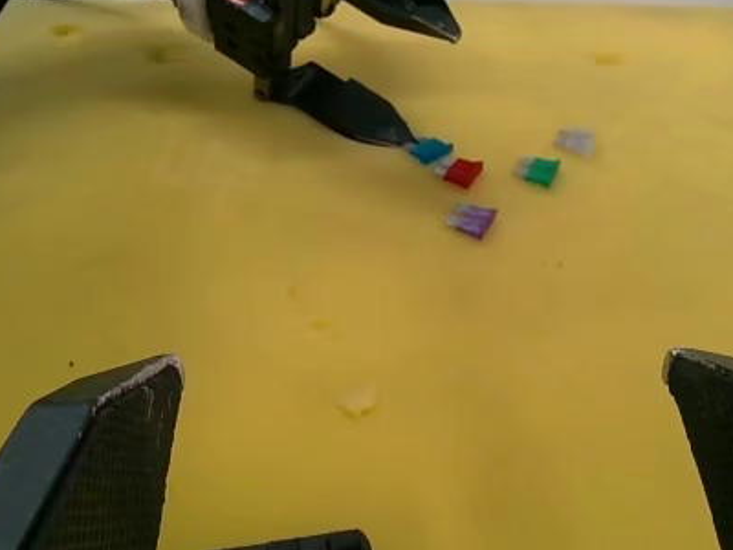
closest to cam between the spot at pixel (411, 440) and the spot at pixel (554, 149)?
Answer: the spot at pixel (411, 440)
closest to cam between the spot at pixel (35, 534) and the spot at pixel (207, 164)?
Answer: the spot at pixel (35, 534)
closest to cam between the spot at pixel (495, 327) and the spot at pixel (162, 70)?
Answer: the spot at pixel (495, 327)
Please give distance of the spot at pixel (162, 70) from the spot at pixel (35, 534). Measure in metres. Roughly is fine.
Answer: approx. 0.36 meters
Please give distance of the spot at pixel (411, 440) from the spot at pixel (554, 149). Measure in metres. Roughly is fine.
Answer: approx. 0.19 meters
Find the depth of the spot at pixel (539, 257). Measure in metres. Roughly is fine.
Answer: approx. 0.31 meters
